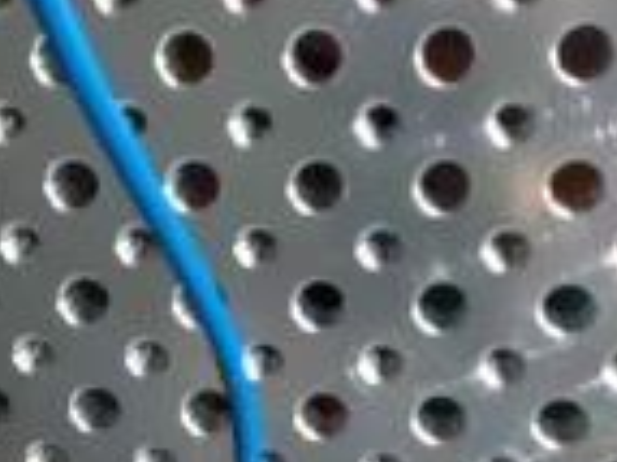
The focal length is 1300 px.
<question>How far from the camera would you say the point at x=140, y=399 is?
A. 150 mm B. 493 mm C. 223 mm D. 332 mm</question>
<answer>C</answer>
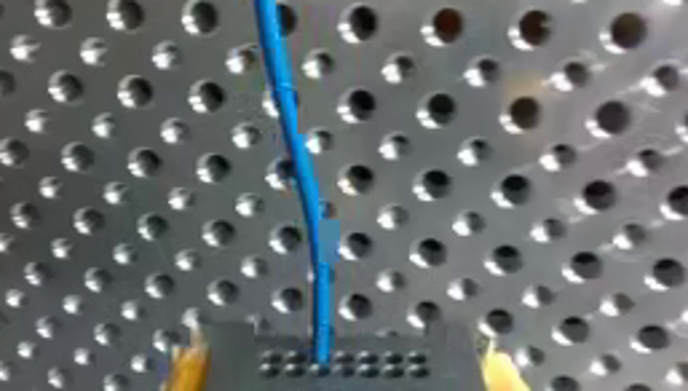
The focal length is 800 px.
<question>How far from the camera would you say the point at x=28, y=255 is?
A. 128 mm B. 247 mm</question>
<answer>B</answer>
